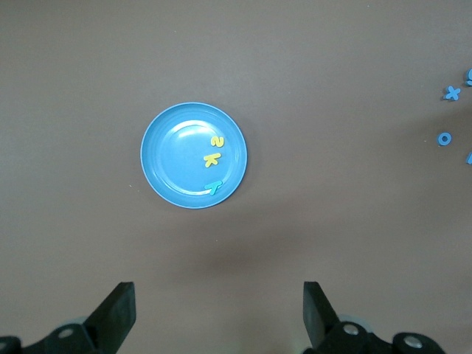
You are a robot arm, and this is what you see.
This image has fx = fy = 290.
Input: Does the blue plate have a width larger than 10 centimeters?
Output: Yes
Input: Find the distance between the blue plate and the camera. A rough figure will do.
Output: 55 centimeters
